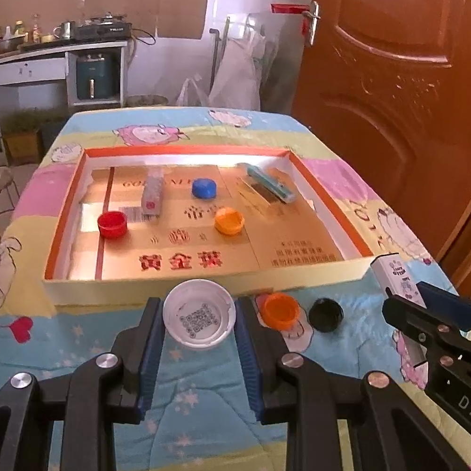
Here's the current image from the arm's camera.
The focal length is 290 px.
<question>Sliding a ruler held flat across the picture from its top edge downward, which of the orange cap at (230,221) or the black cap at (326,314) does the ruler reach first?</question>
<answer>the orange cap</answer>
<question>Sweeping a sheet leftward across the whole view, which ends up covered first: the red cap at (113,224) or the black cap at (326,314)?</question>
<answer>the black cap</answer>
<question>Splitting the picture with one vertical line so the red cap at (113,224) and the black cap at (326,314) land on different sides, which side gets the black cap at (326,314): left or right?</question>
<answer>right</answer>
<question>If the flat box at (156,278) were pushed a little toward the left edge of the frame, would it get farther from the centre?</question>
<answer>yes</answer>
